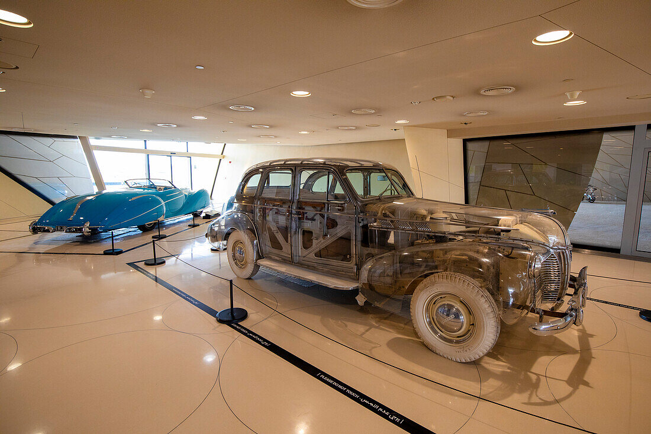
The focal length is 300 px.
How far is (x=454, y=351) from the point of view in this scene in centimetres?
293

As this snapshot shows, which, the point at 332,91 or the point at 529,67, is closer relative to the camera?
the point at 529,67

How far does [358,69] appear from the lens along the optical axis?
3.22m

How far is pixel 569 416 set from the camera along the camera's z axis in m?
2.25

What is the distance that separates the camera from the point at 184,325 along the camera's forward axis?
3.58 m

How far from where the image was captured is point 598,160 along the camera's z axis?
7.04 m

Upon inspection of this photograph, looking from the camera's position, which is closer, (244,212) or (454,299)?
(454,299)

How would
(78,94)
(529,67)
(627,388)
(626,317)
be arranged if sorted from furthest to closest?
1. (78,94)
2. (626,317)
3. (529,67)
4. (627,388)

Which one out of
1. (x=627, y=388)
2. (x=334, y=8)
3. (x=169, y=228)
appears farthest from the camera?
(x=169, y=228)

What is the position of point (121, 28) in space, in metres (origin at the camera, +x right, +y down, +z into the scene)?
(-1.61, -1.49, 2.37)

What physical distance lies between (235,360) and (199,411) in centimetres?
64

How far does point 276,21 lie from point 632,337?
478 cm

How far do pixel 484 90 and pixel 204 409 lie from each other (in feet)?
15.4

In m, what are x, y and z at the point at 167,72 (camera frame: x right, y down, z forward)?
(-1.83, -1.67, 3.46)

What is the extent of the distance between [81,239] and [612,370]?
10.5 m

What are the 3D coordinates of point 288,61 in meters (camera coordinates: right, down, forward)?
(-0.37, -1.57, 3.04)

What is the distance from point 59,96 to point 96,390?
14.9 ft

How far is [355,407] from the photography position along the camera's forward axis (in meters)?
2.36

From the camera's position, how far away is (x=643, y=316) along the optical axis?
3703 mm

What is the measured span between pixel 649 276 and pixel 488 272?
481 centimetres

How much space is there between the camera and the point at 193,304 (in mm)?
4137

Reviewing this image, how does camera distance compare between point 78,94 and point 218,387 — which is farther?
point 78,94

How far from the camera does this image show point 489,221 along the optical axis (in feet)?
10.3
